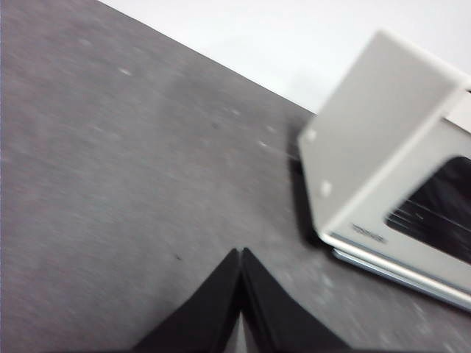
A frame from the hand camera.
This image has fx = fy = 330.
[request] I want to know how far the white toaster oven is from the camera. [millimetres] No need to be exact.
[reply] 278 millimeters
